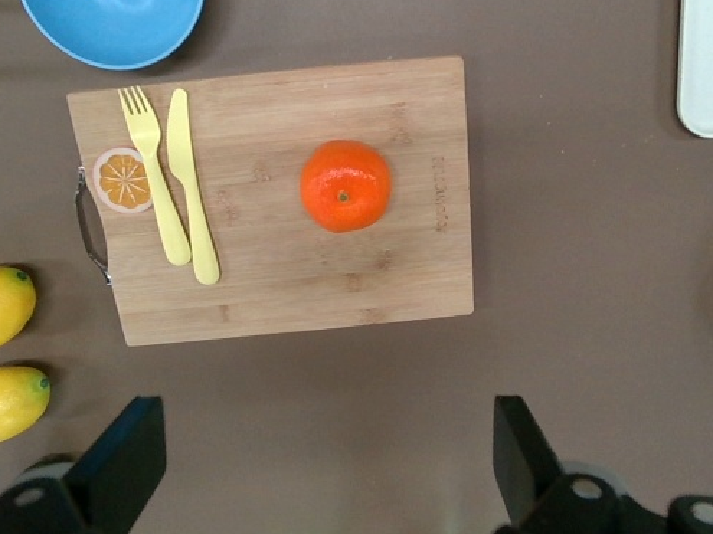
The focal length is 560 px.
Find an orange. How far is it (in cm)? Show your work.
Position in the image: (347, 176)
Edges: (300, 186), (391, 186)
Size in the image = 391 − 300 = 91 px
Physical size ≈ 7.1 cm
Depth = focal length × physical size / size in the image = 560 × 7.1 / 91 = 43.7 cm
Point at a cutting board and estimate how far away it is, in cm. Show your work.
Position in the image: (293, 277)
Edges: (102, 217), (469, 185)
Size in the image = √((469 − 102)² + (217 − 185)²) = 368 px
Physical size ≈ 32.2 cm
Depth = focal length × physical size / size in the image = 560 × 32.2 / 368 = 49.0 cm
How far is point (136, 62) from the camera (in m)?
0.420
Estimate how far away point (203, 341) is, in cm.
53.6
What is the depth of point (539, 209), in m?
0.513
